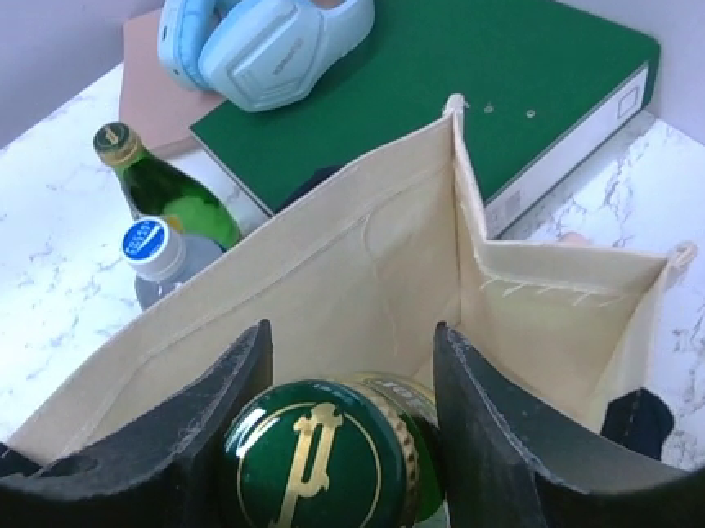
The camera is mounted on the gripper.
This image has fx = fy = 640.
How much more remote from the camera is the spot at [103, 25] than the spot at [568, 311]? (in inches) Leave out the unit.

18.7

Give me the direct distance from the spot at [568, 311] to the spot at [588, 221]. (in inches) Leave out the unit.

10.9

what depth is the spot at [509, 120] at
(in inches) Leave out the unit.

19.7

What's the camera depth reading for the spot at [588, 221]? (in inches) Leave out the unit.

20.7

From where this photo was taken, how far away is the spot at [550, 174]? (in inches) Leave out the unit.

20.2

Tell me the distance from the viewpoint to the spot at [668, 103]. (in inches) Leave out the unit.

21.1

